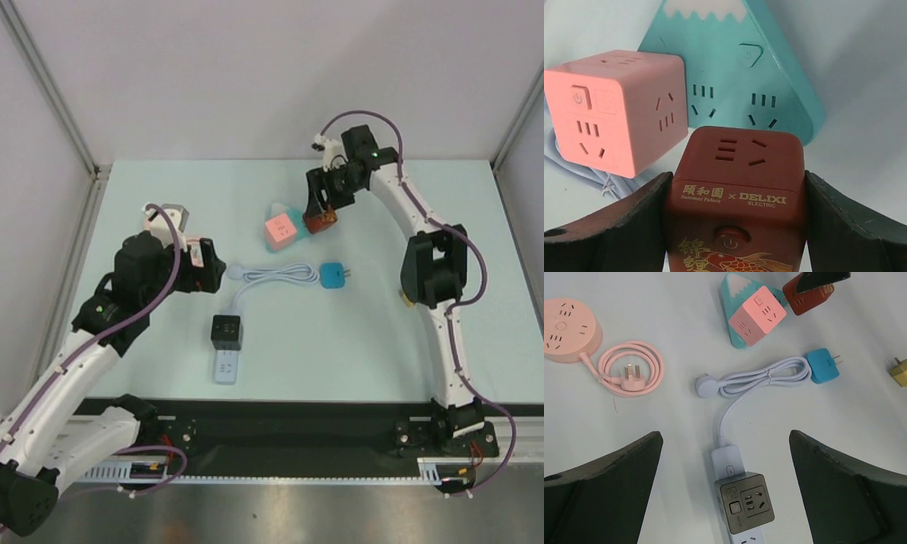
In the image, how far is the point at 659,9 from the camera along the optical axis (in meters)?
0.207

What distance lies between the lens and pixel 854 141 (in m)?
0.214

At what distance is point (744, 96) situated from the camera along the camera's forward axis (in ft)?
0.671

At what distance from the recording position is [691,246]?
0.127 metres

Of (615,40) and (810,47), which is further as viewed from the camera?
(615,40)

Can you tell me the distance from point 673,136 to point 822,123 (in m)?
0.098

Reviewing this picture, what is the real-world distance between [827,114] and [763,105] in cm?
5.0

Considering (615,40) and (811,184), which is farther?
(615,40)

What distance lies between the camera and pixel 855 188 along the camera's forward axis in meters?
0.219

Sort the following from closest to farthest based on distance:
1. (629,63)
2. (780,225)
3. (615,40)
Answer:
(780,225) → (629,63) → (615,40)

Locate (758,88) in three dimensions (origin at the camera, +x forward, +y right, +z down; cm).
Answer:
(19.8, 2.1, -2.9)

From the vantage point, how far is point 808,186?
0.124 m

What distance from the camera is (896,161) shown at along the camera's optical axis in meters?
0.206

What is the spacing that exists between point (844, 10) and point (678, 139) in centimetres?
13.8

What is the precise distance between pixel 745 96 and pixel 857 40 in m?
0.082

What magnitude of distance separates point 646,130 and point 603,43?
0.141 m

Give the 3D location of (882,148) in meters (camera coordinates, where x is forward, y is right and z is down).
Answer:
(0.208, 0.105, 0.008)

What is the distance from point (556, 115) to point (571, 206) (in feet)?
0.590

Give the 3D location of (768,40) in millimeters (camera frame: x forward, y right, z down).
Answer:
(186, 26, -55)

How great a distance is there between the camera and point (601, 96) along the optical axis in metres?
0.171

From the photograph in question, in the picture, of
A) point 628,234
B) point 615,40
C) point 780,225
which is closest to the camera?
point 628,234

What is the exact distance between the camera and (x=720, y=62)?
0.202m
